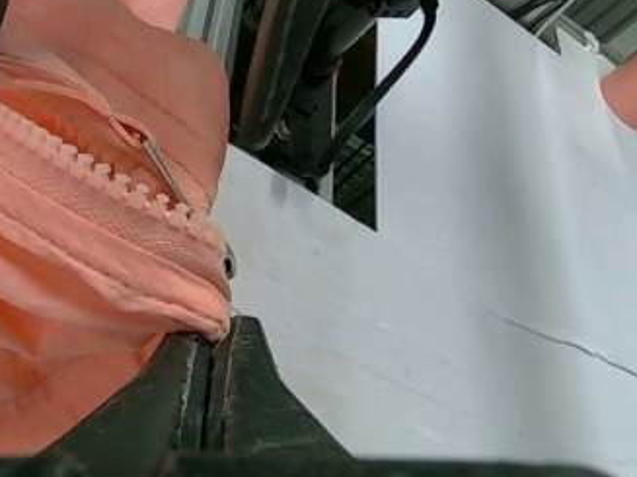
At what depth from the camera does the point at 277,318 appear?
358 millimetres

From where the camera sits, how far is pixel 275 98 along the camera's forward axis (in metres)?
0.13

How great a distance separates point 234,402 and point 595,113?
2.366 feet

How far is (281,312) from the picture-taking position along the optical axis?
361 mm

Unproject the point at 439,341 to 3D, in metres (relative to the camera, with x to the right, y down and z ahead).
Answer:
(0.065, 0.057, 0.426)

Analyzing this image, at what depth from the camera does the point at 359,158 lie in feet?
1.56

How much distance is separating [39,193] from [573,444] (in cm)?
40.8

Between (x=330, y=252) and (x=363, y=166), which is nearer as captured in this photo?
(x=330, y=252)

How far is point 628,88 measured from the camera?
30.46 inches

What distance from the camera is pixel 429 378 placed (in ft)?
1.33

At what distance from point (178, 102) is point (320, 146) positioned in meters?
0.30

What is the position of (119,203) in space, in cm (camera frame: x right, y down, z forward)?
(-3.2, -0.6, 12.1)

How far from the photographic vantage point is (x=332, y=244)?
0.41 m

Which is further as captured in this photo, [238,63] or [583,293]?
[583,293]

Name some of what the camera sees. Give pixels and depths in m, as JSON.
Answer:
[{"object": "zip teeth", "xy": [53, 143], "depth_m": 0.122}, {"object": "zip slider", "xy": [164, 170], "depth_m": 0.140}]

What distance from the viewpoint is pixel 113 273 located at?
0.12 metres
